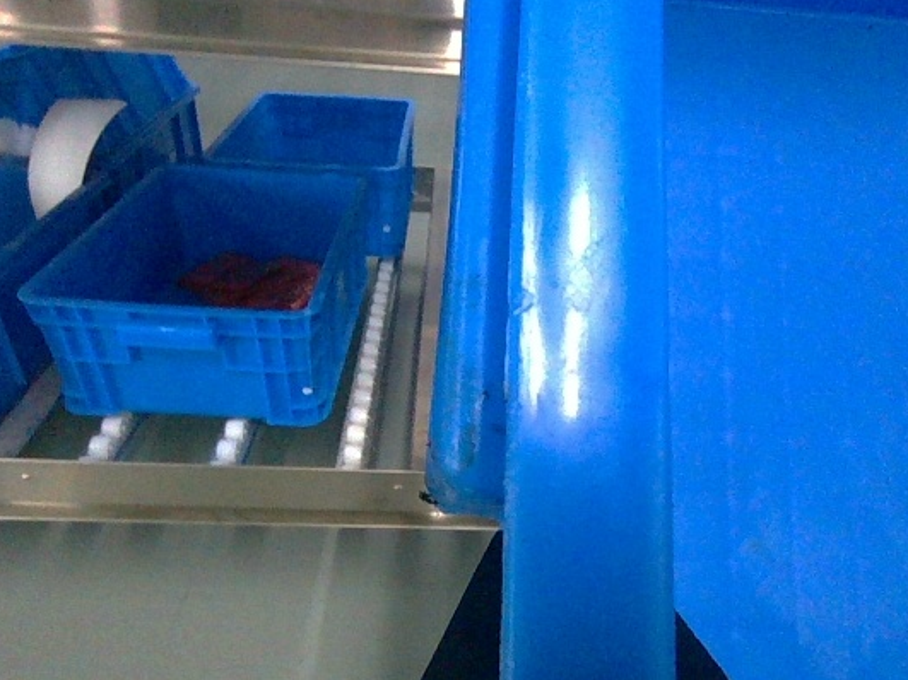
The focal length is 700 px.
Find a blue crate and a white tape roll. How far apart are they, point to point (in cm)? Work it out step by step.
Blue crate: pixel (137, 345), depth ≈ 78.0 cm
White tape roll: pixel (69, 132), depth ≈ 102.9 cm
Offset across the image ≈ 41.1 cm
Depth offset = 102.9 - 78.0 = 24.9 cm
Straight-line distance = √(offset across the image² + depth offset²) = √(41.1² + 24.9²) = 48.1 cm
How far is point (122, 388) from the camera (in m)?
0.833
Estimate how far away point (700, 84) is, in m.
0.253
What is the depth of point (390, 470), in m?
0.802
